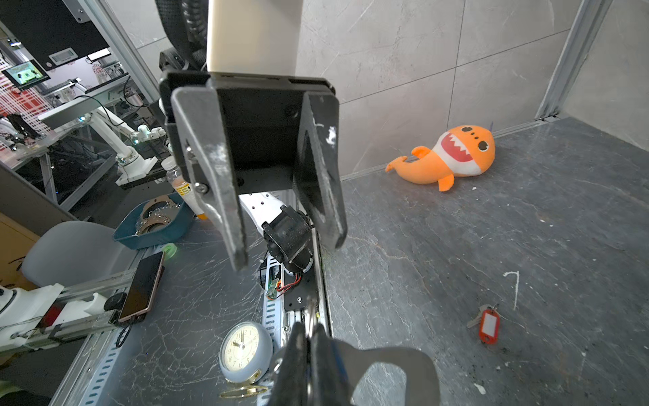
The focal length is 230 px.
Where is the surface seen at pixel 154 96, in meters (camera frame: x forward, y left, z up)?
(0.550, 0.375, 0.242)

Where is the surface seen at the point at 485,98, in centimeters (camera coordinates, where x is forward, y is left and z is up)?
(64.2, -49.7, 27.8)

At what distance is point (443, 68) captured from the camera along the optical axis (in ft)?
1.92

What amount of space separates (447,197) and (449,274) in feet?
0.63

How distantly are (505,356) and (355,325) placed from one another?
0.21 meters

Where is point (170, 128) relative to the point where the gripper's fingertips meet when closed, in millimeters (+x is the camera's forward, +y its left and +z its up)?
(26, 73, 88)

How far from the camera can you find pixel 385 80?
595 mm

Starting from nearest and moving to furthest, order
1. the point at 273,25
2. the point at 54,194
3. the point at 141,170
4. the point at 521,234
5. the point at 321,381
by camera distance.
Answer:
1. the point at 321,381
2. the point at 273,25
3. the point at 521,234
4. the point at 141,170
5. the point at 54,194

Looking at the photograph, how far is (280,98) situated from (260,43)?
0.092 ft

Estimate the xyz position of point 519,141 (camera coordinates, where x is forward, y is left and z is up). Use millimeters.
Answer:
(589, -543, 150)

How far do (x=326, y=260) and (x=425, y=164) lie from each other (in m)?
0.32

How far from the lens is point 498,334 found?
340mm

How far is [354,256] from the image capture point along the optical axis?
49.6cm

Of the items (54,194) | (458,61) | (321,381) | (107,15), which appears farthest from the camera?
(54,194)

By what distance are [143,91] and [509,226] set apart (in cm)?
84.5

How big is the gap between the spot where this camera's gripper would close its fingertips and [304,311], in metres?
0.38

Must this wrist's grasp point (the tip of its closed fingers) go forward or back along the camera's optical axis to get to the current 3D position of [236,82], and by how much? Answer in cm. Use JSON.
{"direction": "forward", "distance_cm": 2.6}

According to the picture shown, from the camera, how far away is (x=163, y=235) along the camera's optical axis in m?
0.67

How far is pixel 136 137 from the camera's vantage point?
1025mm

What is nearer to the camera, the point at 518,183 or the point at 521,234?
the point at 521,234

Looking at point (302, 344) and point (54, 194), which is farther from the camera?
point (54, 194)

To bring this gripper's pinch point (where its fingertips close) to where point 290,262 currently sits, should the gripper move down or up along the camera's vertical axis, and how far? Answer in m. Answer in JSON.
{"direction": "down", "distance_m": 0.048}

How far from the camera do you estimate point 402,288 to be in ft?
1.39

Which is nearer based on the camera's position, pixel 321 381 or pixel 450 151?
pixel 321 381

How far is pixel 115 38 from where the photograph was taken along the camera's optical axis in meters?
0.47

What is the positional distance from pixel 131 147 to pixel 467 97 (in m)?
1.36

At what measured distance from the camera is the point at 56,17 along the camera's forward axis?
20.77 inches
